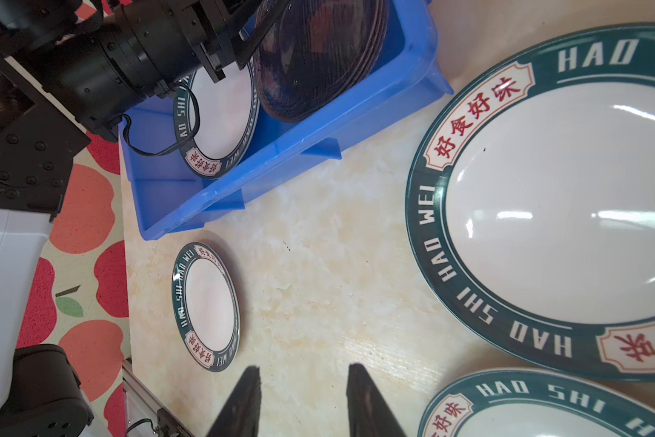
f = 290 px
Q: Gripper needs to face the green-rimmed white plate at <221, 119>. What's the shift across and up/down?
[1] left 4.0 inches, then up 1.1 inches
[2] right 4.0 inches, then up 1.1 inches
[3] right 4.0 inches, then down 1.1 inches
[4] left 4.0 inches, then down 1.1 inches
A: [1] left 4.0 inches, then up 1.1 inches
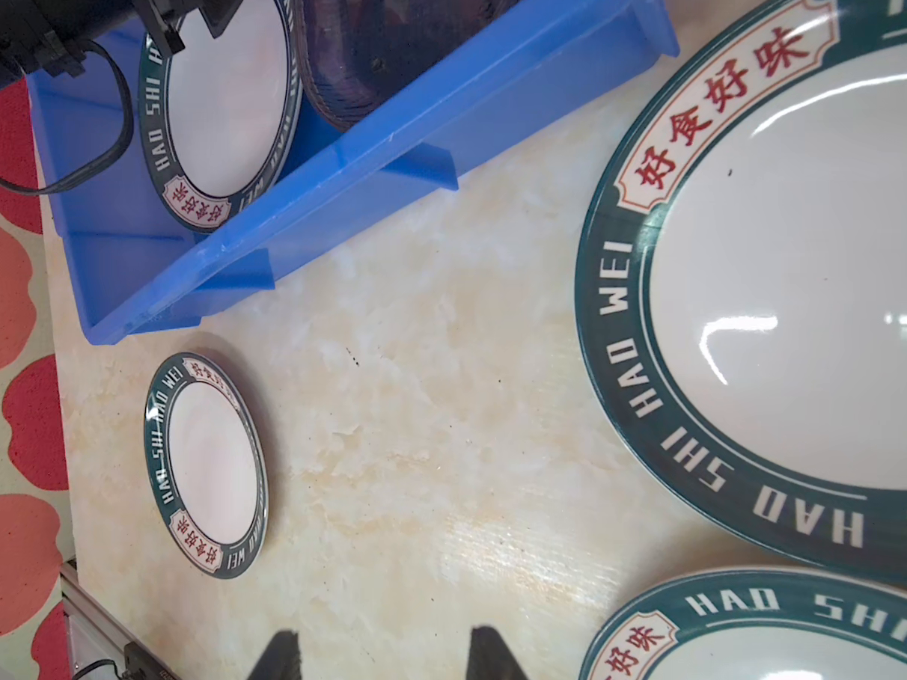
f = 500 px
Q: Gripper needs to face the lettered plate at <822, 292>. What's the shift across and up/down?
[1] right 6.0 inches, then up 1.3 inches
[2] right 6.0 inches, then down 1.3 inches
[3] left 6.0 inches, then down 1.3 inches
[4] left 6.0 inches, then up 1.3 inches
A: [1] right 6.0 inches, then up 1.3 inches
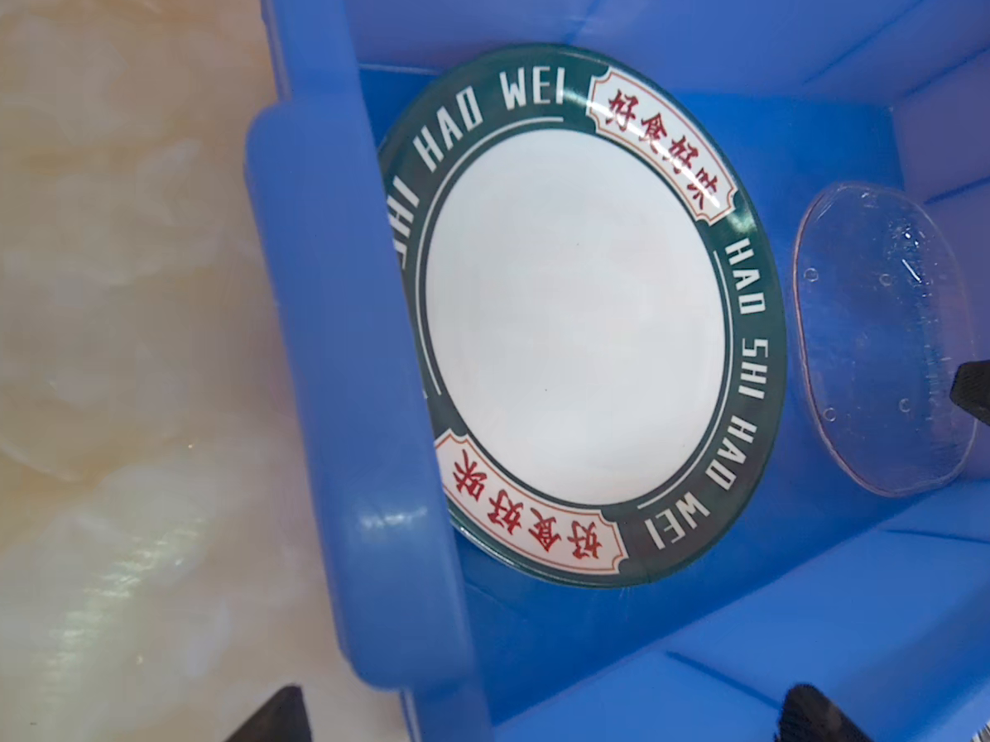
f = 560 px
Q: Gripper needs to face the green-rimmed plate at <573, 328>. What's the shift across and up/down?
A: Right 0.4 inches, then up 0.6 inches
